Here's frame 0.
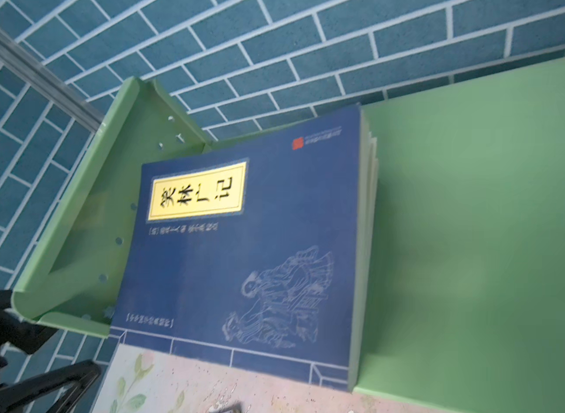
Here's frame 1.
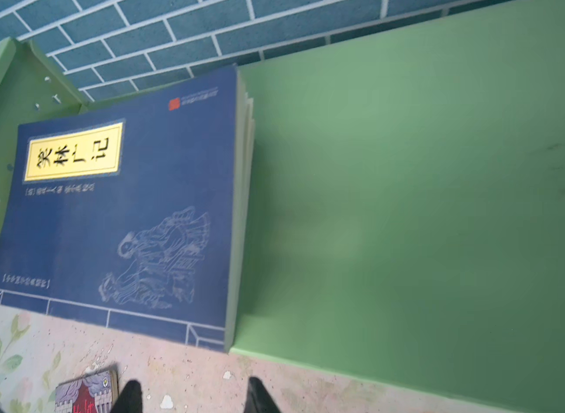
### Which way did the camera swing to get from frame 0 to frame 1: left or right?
right

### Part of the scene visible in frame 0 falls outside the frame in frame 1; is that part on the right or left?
left

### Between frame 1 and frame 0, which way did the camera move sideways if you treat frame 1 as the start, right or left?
left

